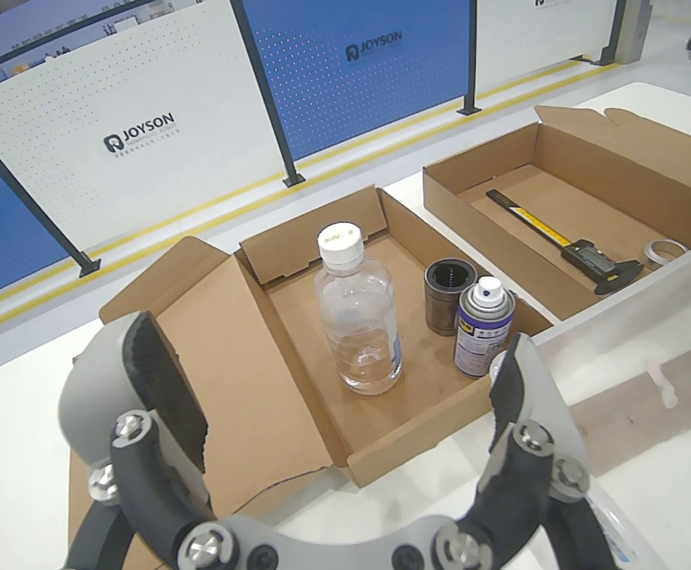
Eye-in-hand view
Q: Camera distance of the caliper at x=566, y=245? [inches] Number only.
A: 17.3
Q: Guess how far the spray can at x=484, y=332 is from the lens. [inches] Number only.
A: 11.3
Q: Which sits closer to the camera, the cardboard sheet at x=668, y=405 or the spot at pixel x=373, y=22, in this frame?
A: cardboard sheet at x=668, y=405
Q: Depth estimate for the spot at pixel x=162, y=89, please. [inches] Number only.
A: 75.4
